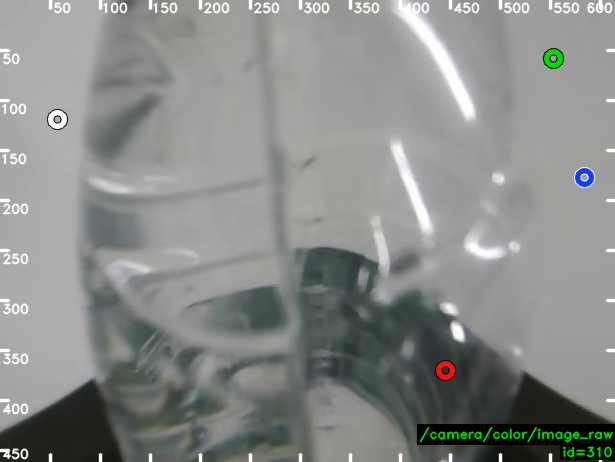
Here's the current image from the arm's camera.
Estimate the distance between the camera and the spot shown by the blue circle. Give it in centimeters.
Roughly 30.8 centimetres.
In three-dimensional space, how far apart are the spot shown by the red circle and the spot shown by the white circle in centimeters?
roughly 43.3 centimetres
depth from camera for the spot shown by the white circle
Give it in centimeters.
Estimated at 42.5 centimetres.
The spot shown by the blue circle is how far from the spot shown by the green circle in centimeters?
8.9 centimetres or so.
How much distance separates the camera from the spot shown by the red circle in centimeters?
9.0 centimetres, roughly.
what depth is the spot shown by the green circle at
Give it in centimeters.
The depth is 33.3 centimetres.
